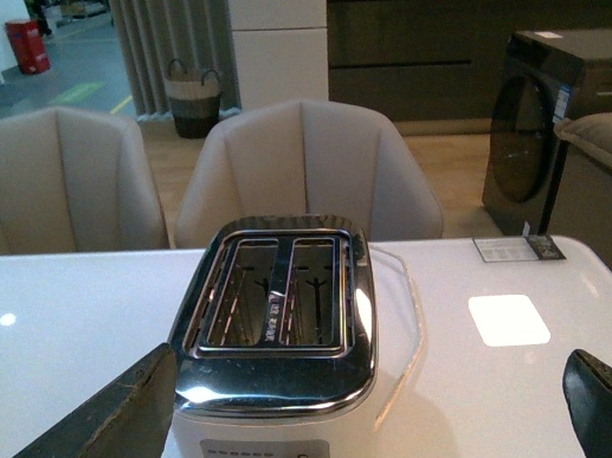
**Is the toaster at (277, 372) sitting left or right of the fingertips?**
left

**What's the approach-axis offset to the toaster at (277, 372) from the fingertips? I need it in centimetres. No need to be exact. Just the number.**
15

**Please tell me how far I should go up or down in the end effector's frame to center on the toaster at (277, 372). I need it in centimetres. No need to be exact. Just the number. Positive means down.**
15

